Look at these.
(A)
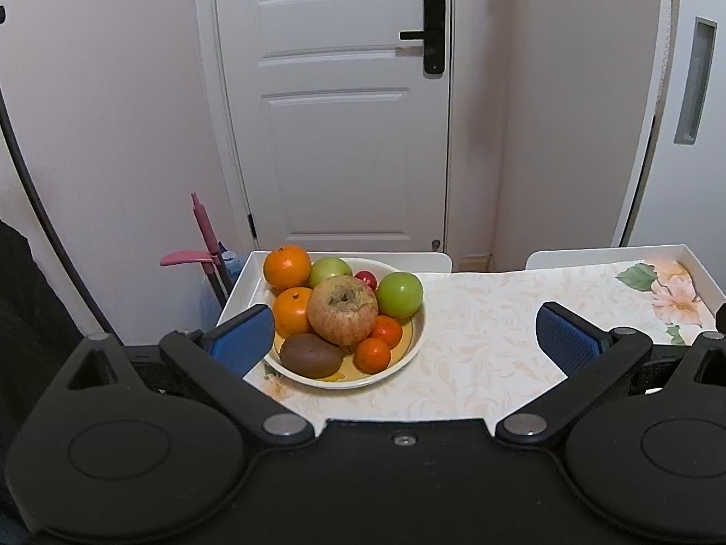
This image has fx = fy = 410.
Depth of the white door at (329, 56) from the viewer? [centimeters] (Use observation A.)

123.7

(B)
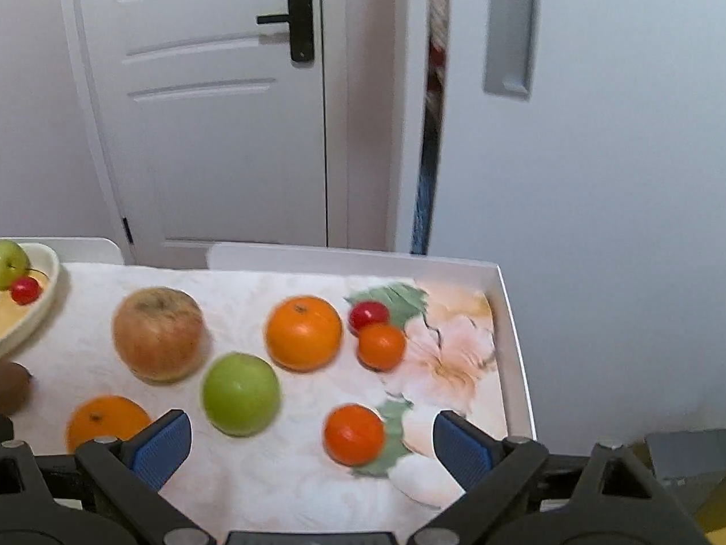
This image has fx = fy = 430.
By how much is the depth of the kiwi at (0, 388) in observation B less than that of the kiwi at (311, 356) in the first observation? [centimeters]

11.1

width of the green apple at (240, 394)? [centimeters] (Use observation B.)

5.4

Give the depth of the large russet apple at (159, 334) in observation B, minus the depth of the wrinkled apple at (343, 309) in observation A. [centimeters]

-10.3

